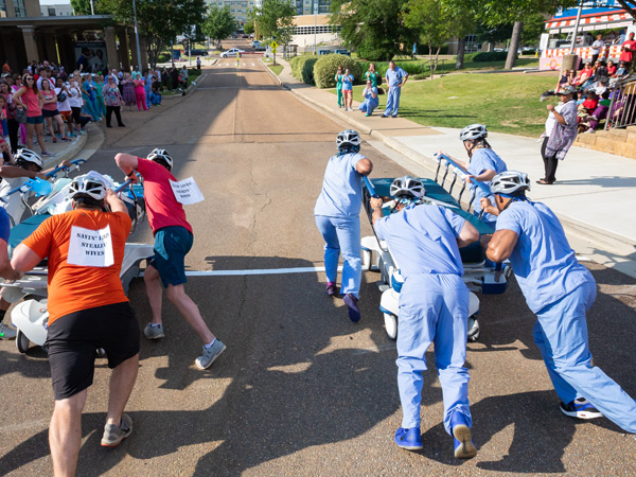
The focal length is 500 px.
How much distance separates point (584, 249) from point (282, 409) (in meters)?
5.09

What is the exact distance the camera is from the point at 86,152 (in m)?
13.5

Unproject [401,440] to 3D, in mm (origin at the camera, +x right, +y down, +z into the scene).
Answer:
(553, 1357, 3407)

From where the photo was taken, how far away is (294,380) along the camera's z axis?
4160mm

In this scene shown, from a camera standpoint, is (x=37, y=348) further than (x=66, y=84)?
No

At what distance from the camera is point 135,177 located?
504 centimetres

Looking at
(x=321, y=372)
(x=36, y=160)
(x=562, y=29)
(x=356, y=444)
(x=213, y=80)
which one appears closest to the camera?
(x=356, y=444)

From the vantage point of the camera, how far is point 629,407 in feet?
10.9

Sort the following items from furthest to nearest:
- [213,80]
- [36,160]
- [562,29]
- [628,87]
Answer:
[213,80] → [562,29] → [628,87] → [36,160]

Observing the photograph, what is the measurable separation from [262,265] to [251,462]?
3.35 metres

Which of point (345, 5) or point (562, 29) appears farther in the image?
point (345, 5)

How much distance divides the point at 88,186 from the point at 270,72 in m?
52.3

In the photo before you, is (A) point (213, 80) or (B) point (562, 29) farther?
(A) point (213, 80)

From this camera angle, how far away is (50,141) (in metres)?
14.2

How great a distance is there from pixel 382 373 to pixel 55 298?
2622 millimetres

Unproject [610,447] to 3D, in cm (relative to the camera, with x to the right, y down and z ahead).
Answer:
(198, 143, 356)

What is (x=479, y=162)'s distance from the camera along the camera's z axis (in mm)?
5936

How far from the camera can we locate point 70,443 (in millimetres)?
2803

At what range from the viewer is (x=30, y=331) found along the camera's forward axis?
409 centimetres

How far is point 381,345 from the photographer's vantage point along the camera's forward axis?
4.72 metres

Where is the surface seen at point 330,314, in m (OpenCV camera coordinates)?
(0.12, 0.79, 5.25)

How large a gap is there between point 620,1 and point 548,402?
569 inches

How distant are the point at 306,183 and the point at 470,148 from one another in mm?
4592
